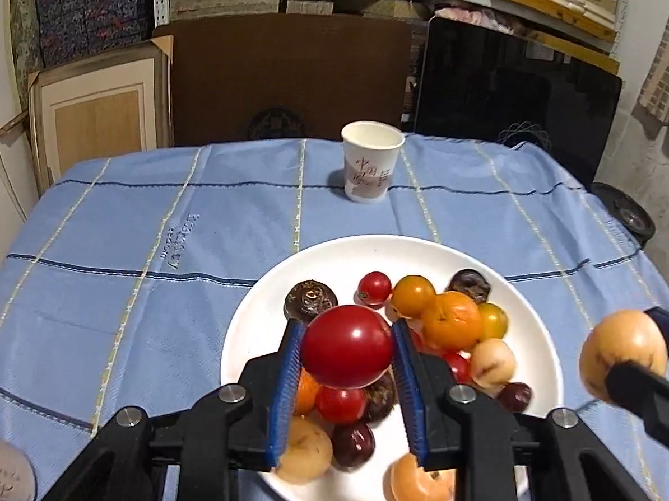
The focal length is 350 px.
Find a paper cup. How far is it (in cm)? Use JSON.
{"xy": [372, 167], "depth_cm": 38.5}
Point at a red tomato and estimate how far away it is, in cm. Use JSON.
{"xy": [347, 346], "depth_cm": 10.2}
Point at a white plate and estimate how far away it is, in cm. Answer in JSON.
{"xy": [530, 318], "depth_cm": 26.6}
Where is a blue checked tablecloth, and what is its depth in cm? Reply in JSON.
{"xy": [127, 268], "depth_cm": 30.7}
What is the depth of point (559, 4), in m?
0.899
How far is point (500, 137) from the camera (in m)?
1.207
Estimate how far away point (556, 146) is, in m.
1.253
